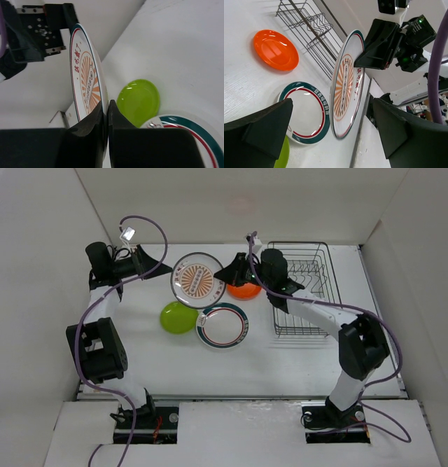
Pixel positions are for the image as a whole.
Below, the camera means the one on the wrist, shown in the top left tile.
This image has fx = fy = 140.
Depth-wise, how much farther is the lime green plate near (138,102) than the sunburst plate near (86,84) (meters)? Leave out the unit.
0.202
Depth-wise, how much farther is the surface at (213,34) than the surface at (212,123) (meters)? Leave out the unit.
0.066
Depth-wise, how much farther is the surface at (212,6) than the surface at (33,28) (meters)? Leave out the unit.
0.109
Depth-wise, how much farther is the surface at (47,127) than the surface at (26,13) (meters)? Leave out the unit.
0.491
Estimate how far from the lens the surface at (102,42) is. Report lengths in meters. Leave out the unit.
0.657
